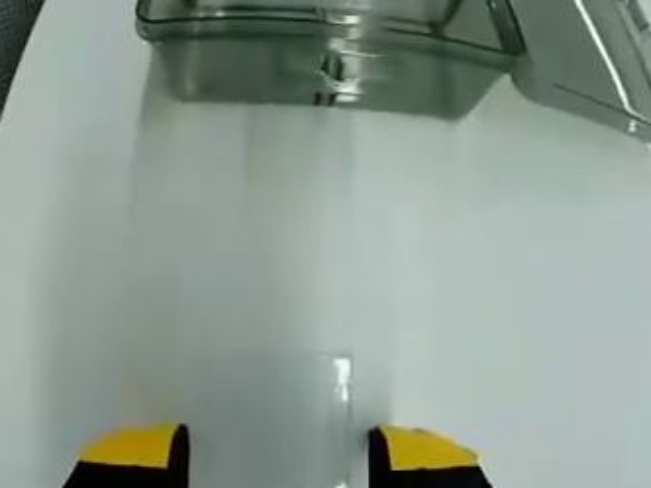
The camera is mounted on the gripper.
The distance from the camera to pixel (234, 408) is 12 cm.
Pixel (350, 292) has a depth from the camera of 13 cm.
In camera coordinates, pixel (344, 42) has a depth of 10 cm.
